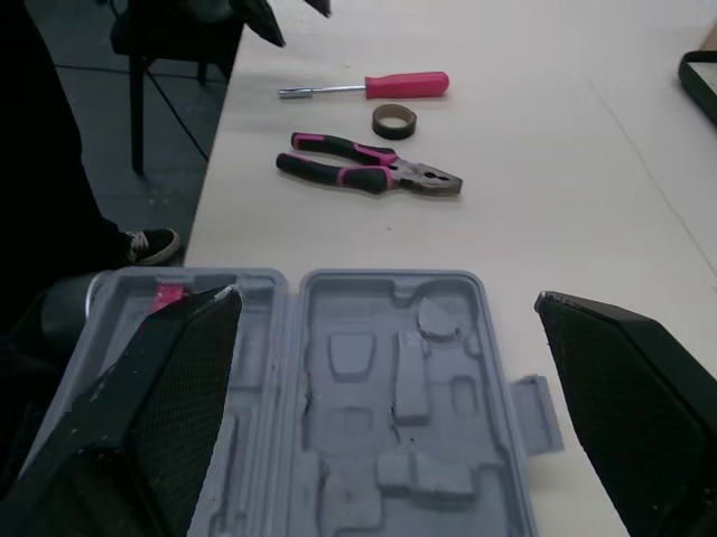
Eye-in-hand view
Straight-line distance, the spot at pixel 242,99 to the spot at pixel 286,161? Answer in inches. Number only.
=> 5.1
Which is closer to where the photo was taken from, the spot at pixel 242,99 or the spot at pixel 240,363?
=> spot at pixel 240,363
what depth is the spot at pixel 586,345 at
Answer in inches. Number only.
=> 3.2
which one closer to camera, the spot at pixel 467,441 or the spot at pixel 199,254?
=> spot at pixel 467,441
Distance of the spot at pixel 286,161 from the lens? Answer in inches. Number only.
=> 14.5
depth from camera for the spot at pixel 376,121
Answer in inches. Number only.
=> 15.9
